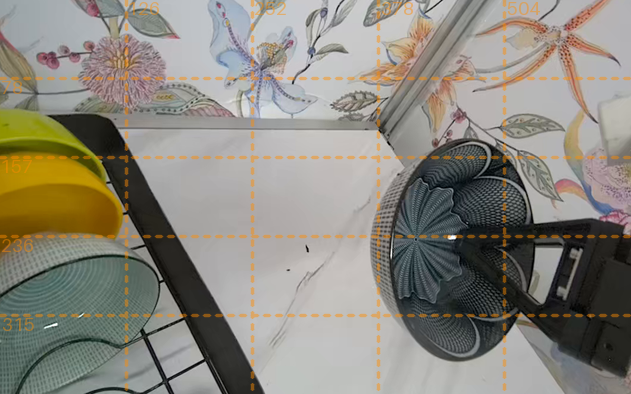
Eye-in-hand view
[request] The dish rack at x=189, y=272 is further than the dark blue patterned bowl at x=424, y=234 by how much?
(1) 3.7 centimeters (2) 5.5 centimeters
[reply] (2)
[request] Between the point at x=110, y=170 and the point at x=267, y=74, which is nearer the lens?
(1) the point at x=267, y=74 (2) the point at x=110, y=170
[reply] (2)
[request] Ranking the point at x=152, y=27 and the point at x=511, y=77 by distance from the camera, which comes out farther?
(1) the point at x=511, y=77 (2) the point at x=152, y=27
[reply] (1)
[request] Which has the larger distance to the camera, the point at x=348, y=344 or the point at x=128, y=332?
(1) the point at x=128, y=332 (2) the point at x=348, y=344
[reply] (2)
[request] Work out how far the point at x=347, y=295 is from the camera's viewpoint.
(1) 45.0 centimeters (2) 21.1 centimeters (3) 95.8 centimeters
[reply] (1)
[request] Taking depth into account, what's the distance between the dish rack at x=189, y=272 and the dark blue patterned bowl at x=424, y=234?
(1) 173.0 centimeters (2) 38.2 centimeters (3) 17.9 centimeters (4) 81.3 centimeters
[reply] (3)
